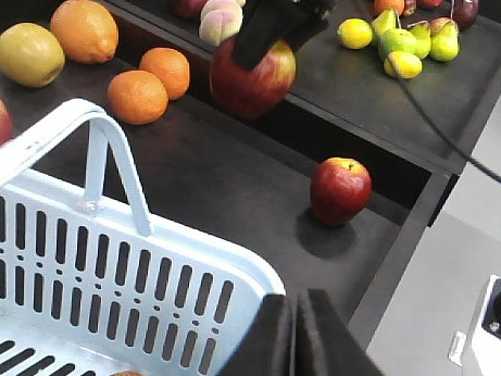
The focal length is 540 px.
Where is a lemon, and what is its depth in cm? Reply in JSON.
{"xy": [28, 53], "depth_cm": 70.4}
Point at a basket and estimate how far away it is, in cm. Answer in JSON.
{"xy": [86, 287], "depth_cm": 44.1}
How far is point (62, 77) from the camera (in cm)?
79.4
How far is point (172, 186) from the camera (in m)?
0.67
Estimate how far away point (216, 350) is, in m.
0.44
